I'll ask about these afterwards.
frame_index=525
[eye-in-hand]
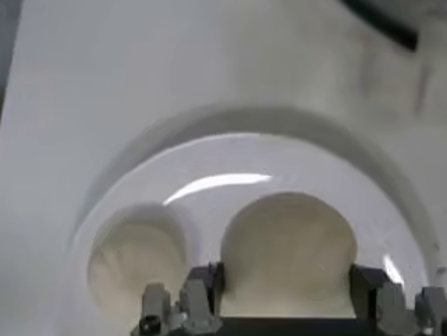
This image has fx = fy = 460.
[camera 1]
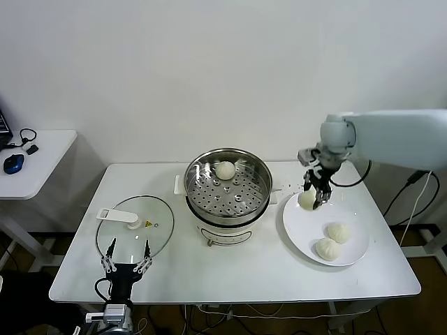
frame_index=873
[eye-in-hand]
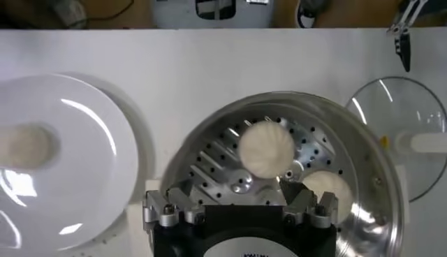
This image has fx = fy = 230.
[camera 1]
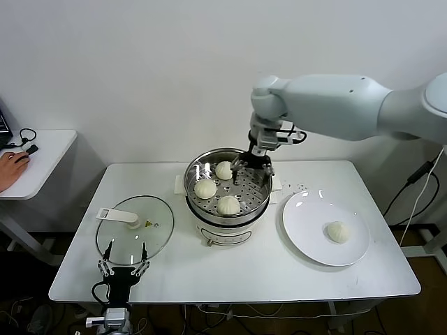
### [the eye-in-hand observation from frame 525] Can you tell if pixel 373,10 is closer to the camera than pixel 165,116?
yep

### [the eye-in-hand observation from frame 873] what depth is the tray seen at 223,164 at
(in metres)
0.324 meters

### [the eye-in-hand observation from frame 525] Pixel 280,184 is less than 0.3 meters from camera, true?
nope

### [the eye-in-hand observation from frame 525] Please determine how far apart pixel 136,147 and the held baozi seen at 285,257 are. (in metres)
0.211 meters

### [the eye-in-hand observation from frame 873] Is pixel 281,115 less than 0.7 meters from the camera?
yep

